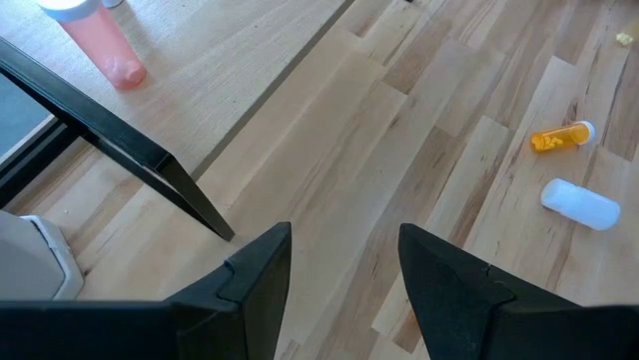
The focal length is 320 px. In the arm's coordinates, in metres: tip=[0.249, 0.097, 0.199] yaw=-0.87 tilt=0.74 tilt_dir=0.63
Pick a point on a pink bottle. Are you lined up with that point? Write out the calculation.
Pink bottle: pixel (83, 16)
Where the gripper would land if it went straight down: (319, 288)
Offset right in the picture ~ -0.123 m
Offset up in the picture ~ 0.109 m
Picture right, in the arm's axes = (cos(yaw), sin(yaw)) = (cos(-0.87), sin(-0.87)) = (0.645, -0.764)
Picture up, in the arm's axes = (-sin(yaw), cos(yaw)) = (0.764, 0.645)
Move = offset right * picture right + offset up * picture up = -0.123 * (0.645, -0.764) + 0.109 * (0.764, 0.645) = (0.004, 0.164) m
Goal = tip + move = (0.249, 0.097) + (0.004, 0.164) = (0.253, 0.261) m
Length of the move = sqrt(0.004**2 + 0.164**2) = 0.164 m
Lined up (within 0.02 m)? 0.164 >= 0.02, so no
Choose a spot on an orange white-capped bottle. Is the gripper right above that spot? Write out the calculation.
Orange white-capped bottle: pixel (575, 134)
Where the gripper would land if it went straight down: (319, 288)
Offset right in the picture ~ 0.294 m
Offset up in the picture ~ 0.165 m
Picture right, in the arm's axes = (cos(yaw), sin(yaw)) = (cos(-0.87), sin(-0.87)) = (0.645, -0.764)
Picture up, in the arm's axes = (-sin(yaw), cos(yaw)) = (0.764, 0.645)
Move = offset right * picture right + offset up * picture up = 0.294 * (0.645, -0.764) + 0.165 * (0.764, 0.645) = (0.316, -0.118) m
Goal = tip + move = (0.249, 0.097) + (0.316, -0.118) = (0.565, -0.021) m
Length of the move = sqrt(0.316**2 + (-0.118)**2) = 0.337 m
Lined up (within 0.02 m)? 0.337 >= 0.02, so no
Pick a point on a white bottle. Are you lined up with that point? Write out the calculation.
White bottle: pixel (582, 205)
Where the gripper would land if it went straight down: (319, 288)
Offset right in the picture ~ 0.269 m
Offset up in the picture ~ 0.077 m
Picture right, in the arm's axes = (cos(yaw), sin(yaw)) = (cos(-0.87), sin(-0.87)) = (0.645, -0.764)
Picture up, in the arm's axes = (-sin(yaw), cos(yaw)) = (0.764, 0.645)
Move = offset right * picture right + offset up * picture up = 0.269 * (0.645, -0.764) + 0.077 * (0.764, 0.645) = (0.232, -0.156) m
Goal = tip + move = (0.249, 0.097) + (0.232, -0.156) = (0.481, -0.059) m
Length of the move = sqrt(0.232**2 + (-0.156)**2) = 0.280 m
Lined up (within 0.02 m)? 0.280 >= 0.02, so no
